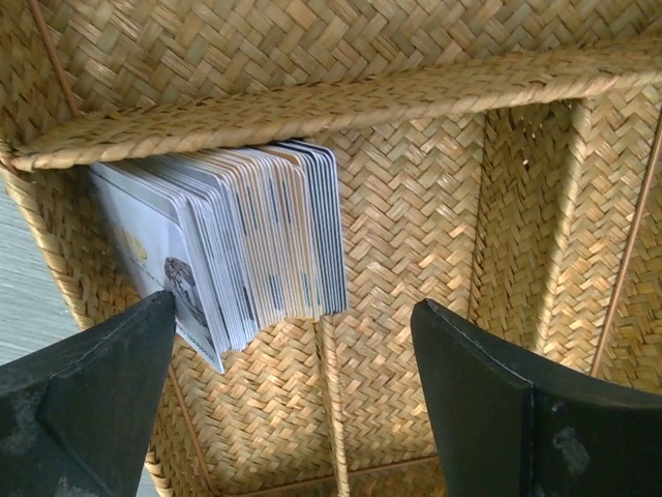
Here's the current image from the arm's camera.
(1) How much distance separates the camera from the surface at 609,295 (centimeters)?
Solution: 26.0
(2) Work out which of the surface at 617,298 and the surface at 172,319 is closer to the camera.
Solution: surface at 172,319
(3) How far does the camera sit from the surface at 47,93 (centimeters)?
Solution: 14.4
